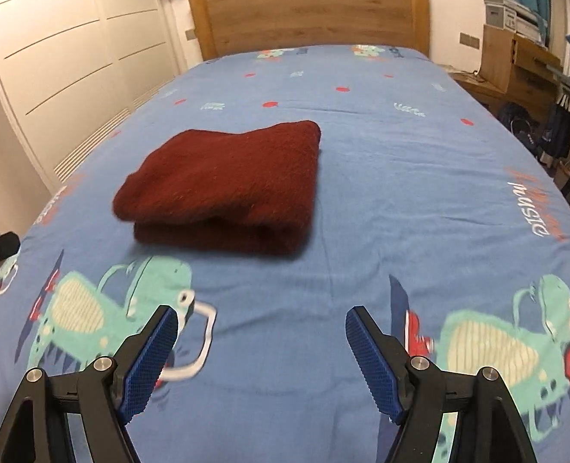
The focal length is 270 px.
pixel (264,16) distance to camera ... 1.314 m.
pixel (95,261) distance to camera ... 0.372 m.
pixel (210,157) distance to camera ... 0.386 m.
pixel (189,80) distance to camera ... 1.105 m.
pixel (168,30) distance to camera ... 1.430 m.
